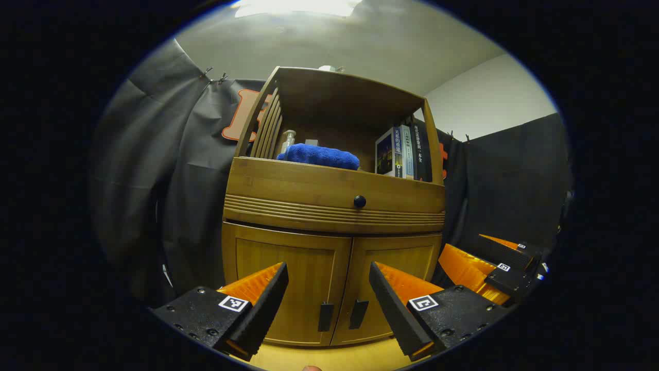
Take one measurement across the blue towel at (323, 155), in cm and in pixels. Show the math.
Physical size ≈ 17.3 cm
Edges: (284, 151), (359, 160)
Size in pixels = √((359 - 284)² + (160 - 151)²) = 76 px
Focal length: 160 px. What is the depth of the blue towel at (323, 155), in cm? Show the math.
Distance from the camera = focal length × physical size / size in pixels = 160 × 17.3 / 76 = 36.4 cm
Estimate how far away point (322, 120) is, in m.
0.74
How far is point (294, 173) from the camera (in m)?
0.31
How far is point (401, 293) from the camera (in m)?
0.08
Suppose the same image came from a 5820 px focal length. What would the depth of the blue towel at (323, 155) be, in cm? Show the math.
Distance from the camera = focal length × physical size / size in pixels = 5820 × 17.3 / 76 = 1324.8 cm
